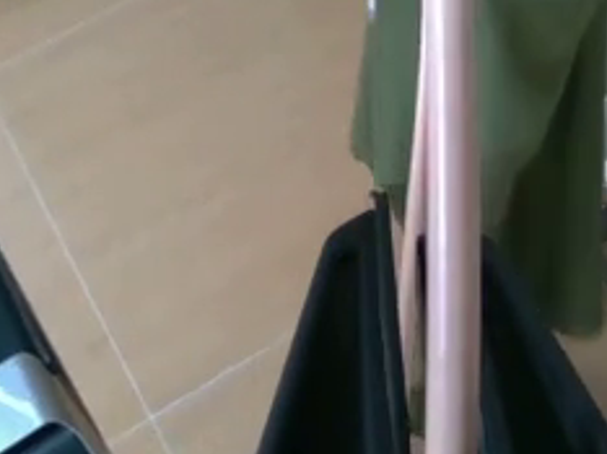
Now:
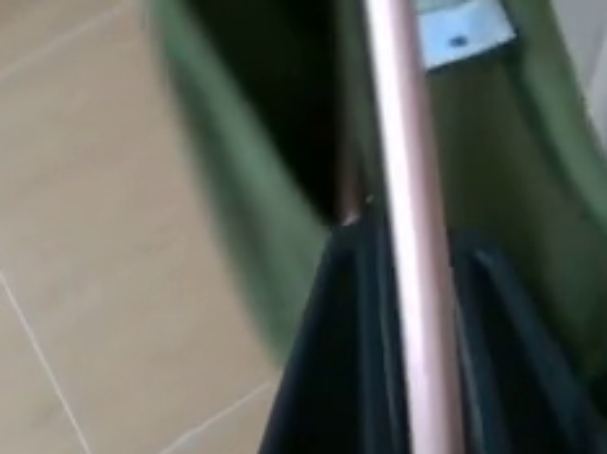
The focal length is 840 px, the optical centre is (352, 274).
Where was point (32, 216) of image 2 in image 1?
[82, 170]
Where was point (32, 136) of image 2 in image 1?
[83, 96]
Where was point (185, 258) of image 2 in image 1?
[227, 211]
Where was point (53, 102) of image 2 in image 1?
[103, 65]
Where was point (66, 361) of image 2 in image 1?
[113, 303]
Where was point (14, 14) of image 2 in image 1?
out of view
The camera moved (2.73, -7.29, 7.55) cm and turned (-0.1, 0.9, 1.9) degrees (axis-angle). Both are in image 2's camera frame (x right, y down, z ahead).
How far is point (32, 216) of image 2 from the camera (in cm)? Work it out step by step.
Same point in image 1: (82, 170)
Lens distortion: small
With the camera's turn undone = (82, 170) rotated by (0.1, -0.9, -1.9) degrees = (64, 177)
Parallax in y = 177 - 216 = -39 px
Pixels from centre = 177 - 274 = -97 px
Depth = (focal length * move down - pixels from centre * move ahead) / parallax = (840 * (-7.29) - (-97) * 7.55) / (-39) = (-6123.6 - (-732.35)) / (-39) = -5391.25 / (-39) = 138.2 cm
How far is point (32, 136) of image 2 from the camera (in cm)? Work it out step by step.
Same point in image 1: (83, 96)
Lens distortion: small
With the camera's turn undone = (83, 96) rotated by (0.1, -0.9, -1.9) degrees = (62, 103)
Parallax in y = 103 - 136 = -33 px
Pixels from centre = 103 - 274 = -171 px
Depth = (focal length * move down - pixels from centre * move ahead) / parallax = (840 * (-7.29) - (-171) * 7.55) / (-33) = (-6123.6 - (-1291.05)) / (-33) = -4832.55 / (-33) = 146.4 cm
